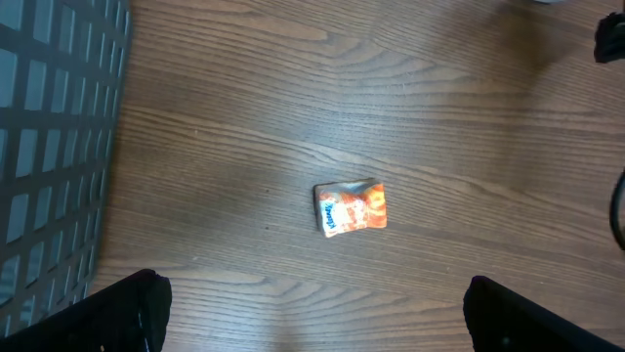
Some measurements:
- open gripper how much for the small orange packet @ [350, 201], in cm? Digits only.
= 7
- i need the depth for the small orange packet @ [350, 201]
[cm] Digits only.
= 34
